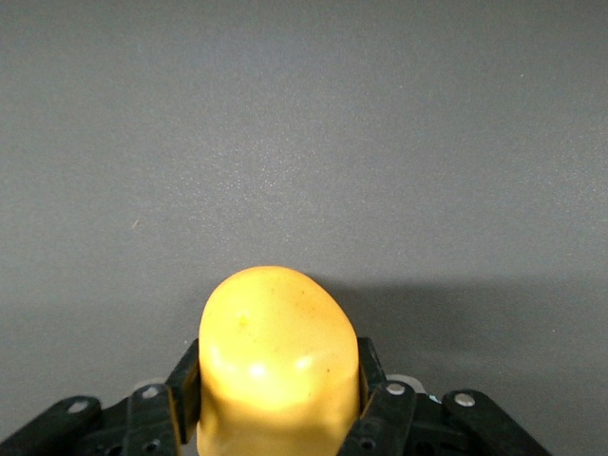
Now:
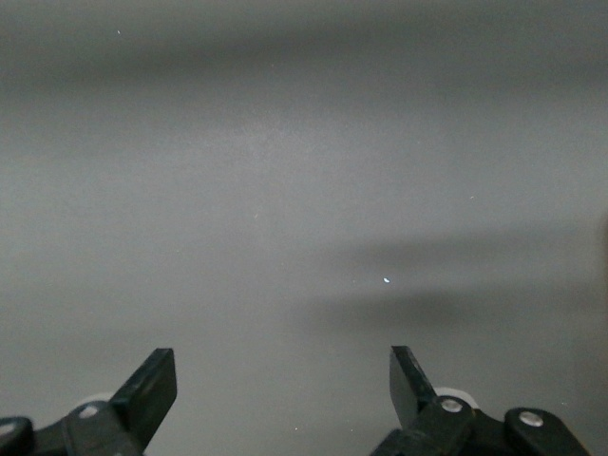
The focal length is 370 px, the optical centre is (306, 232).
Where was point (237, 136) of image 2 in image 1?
[111, 39]
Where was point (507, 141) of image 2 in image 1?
out of view
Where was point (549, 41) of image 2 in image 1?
out of view
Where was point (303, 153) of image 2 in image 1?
[255, 82]
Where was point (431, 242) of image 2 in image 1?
[550, 309]
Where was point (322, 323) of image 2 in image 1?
out of view
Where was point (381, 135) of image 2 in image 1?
[435, 51]
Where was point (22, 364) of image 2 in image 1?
out of view
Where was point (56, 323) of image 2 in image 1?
out of view
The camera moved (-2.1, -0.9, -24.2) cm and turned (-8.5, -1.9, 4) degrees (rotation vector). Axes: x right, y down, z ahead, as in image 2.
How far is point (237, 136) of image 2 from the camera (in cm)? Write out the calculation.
In image 1: (111, 39)
Lens distortion: small
Corrected for the turn = (111, 39) rotated by (8.5, 1.9, -4) degrees = (94, -17)
Shift in y = -17 − 136 = -153 px
Pixels from centre = -17 − 232 = -249 px
Depth = (focal length × move down − pixels from centre × move ahead) ÷ shift = (370 × (-0.9) − (-249) × (-24.2)) ÷ (-153) = (-333 − 6025.8) ÷ (-153) = -6358.8 ÷ (-153) = 41.6 cm
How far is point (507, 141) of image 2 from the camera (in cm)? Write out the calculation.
In image 1: out of view, so can't triangulate
Depth by eye ≈ 38.6 cm
